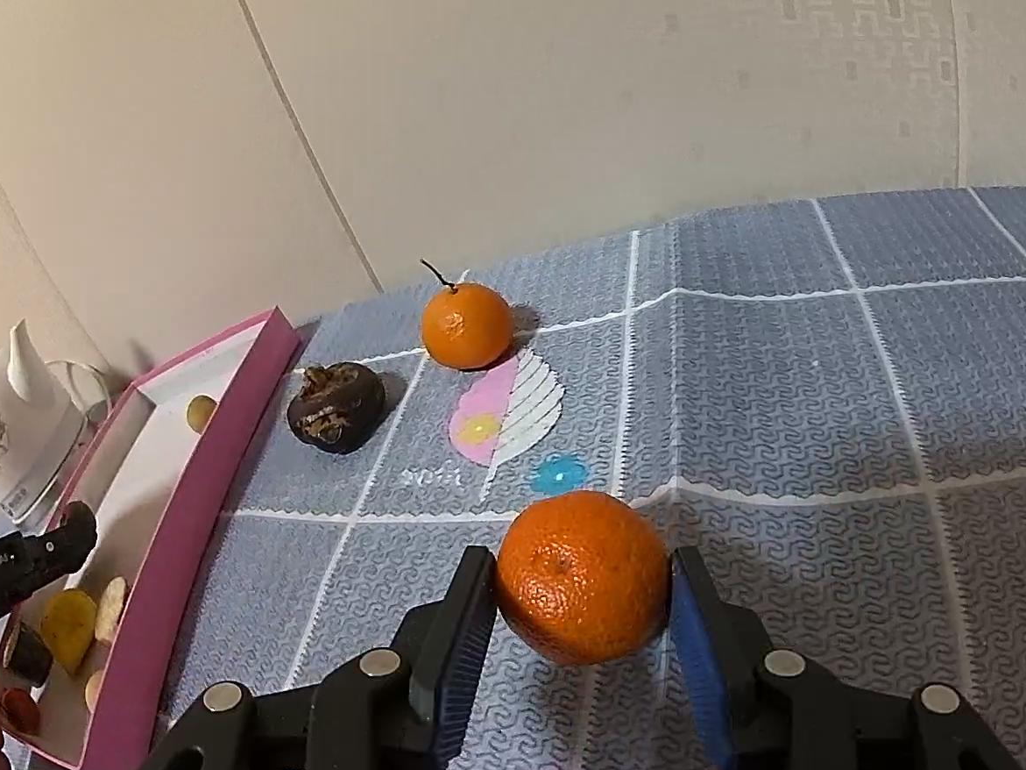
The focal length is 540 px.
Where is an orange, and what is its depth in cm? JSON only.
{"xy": [583, 565], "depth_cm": 10.3}
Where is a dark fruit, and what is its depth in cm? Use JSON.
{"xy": [336, 410], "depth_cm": 21.5}
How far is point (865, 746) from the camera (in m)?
0.060
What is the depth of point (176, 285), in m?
0.351
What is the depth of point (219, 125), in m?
0.259
